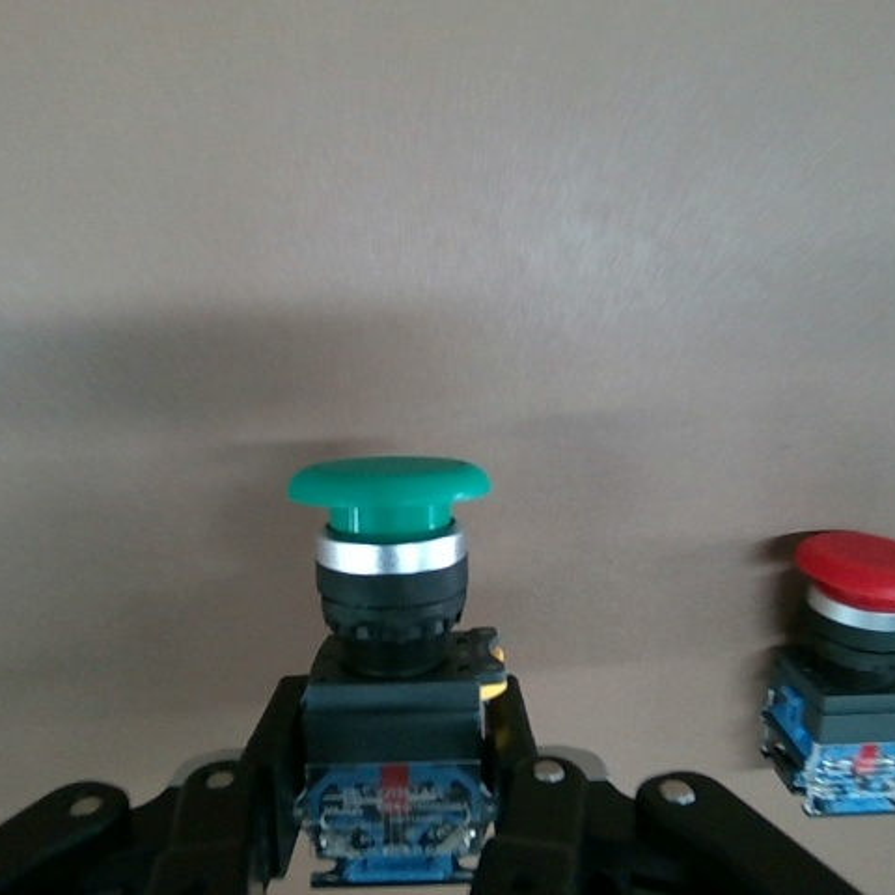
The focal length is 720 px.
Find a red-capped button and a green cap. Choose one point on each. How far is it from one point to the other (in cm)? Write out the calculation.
Red-capped button: pixel (860, 653), depth ≈ 19.7 cm
Green cap: pixel (388, 485), depth ≈ 13.4 cm
Gap across the image ≈ 13.4 cm
Depth gap = 19.7 − 13.4 = 6.3 cm
Total distance = √(gap across the image² + depth gap²) = √(13.4² + 6.3²) = 14.8 cm
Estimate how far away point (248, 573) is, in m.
0.208
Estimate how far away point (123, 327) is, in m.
0.193
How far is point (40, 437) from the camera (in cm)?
19.7
